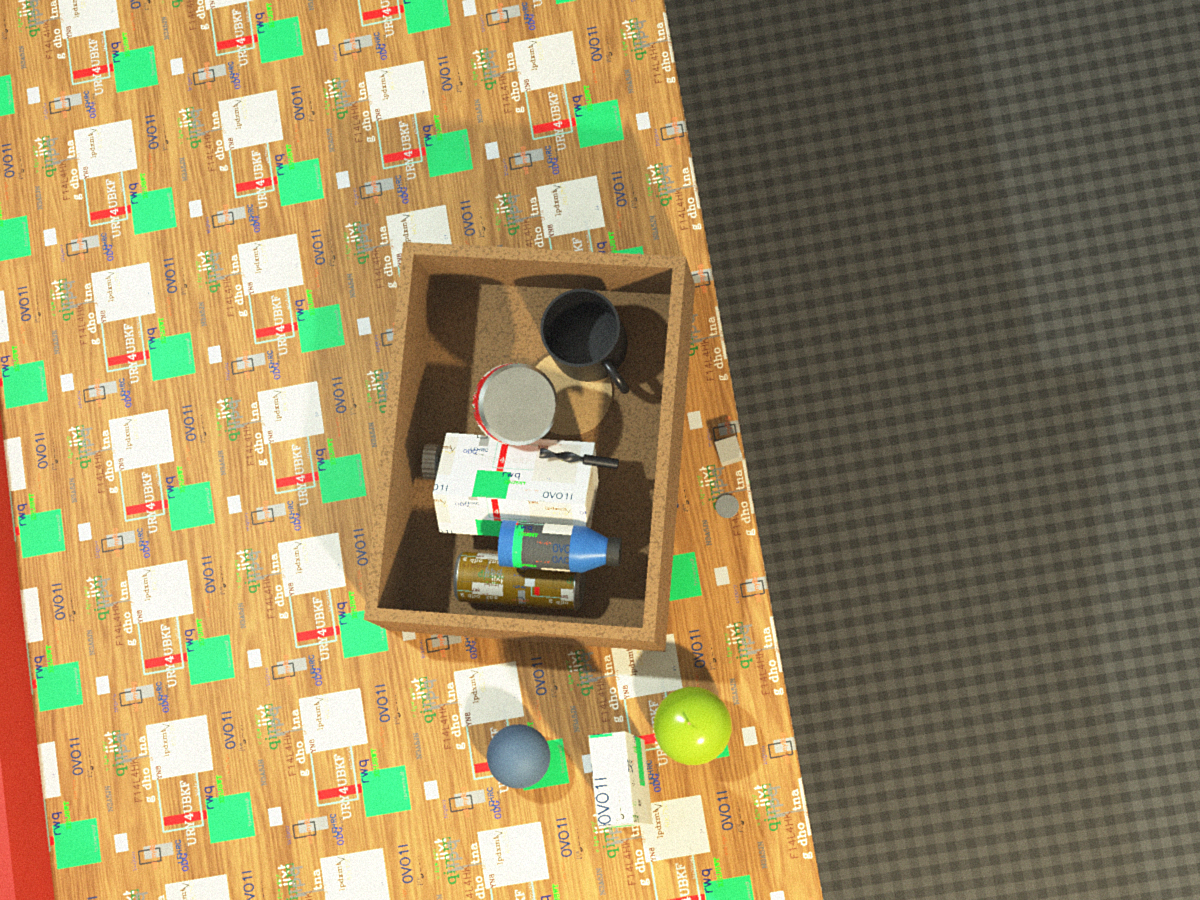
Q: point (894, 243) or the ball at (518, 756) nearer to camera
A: the ball at (518, 756)
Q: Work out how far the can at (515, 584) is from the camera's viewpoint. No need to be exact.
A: approximately 2.3m
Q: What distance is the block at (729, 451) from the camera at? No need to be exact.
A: approximately 2.4m
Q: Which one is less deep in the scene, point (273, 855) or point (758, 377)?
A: point (273, 855)
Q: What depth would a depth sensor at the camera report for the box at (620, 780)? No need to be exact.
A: approximately 2.2m
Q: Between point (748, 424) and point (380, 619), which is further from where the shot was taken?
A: point (748, 424)
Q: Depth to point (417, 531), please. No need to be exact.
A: approximately 2.4m
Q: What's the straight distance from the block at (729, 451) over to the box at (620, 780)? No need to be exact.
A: approximately 0.4m
